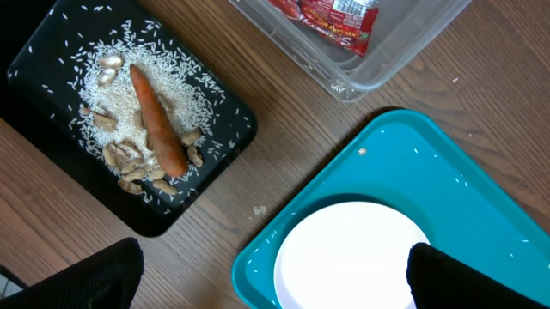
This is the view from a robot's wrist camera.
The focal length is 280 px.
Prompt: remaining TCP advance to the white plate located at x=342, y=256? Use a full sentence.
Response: Looking down the gripper's axis, the fingertips are behind the white plate located at x=342, y=256 by 0.176 m.

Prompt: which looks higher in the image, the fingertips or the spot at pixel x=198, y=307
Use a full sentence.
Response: In the image, the fingertips appear higher than the spot at pixel x=198, y=307.

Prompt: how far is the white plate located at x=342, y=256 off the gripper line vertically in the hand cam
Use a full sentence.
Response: The gripper's vertical error to the white plate located at x=342, y=256, expressed in its own frame, is 0.183 m down.

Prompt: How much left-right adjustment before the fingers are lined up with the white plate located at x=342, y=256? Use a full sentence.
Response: The left-right offset of the white plate located at x=342, y=256 with respect to the end effector is 0.079 m right.

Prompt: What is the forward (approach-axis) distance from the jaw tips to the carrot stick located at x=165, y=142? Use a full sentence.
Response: The approach-axis offset between the TCP and the carrot stick located at x=165, y=142 is 0.204 m.

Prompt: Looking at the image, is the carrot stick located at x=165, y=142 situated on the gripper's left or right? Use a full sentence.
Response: In the photo, the carrot stick located at x=165, y=142 is found to the left of the gripper.

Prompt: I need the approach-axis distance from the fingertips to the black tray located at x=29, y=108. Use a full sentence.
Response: Moving straight along its axis, the tool tip reaches the level of the black tray located at x=29, y=108 after 0.241 m.

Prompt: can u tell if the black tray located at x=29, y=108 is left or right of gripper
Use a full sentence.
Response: To grasp the black tray located at x=29, y=108, the jaws have to slide left.

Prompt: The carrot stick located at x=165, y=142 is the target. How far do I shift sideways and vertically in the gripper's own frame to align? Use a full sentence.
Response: Aligning the claw with the carrot stick located at x=165, y=142 in the gripper frame takes 0.119 m left and 0.047 m down.

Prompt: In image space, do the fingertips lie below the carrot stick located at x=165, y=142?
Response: Yes.

